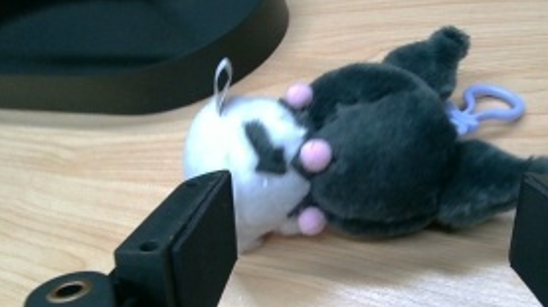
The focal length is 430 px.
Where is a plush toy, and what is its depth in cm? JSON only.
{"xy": [349, 159], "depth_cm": 14.0}
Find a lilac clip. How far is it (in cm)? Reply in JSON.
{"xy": [505, 113], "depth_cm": 19.2}
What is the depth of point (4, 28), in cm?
37.0
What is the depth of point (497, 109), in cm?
19.8
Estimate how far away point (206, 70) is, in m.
0.237
